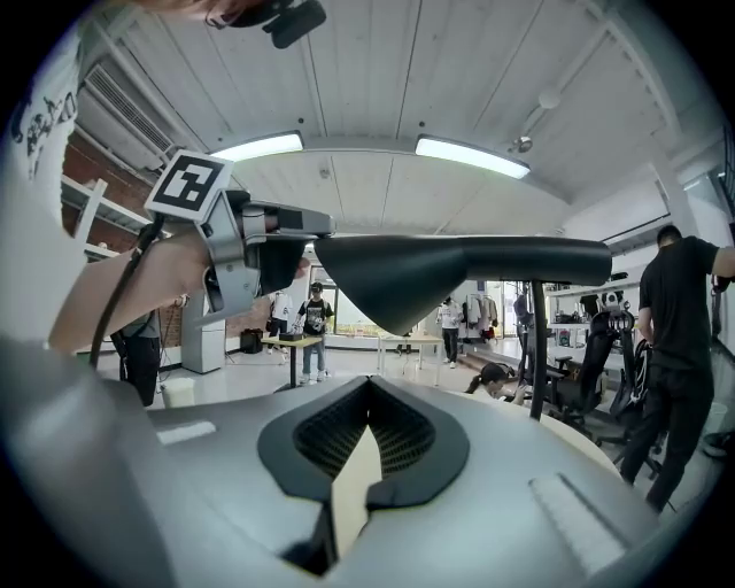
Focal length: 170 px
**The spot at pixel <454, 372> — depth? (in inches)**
106.4

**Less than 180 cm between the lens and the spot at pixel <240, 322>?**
nope

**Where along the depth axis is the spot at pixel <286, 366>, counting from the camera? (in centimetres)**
261.3

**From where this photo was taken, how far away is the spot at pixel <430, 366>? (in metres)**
3.072

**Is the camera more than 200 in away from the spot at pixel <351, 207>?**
nope

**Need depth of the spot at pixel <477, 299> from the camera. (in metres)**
4.027

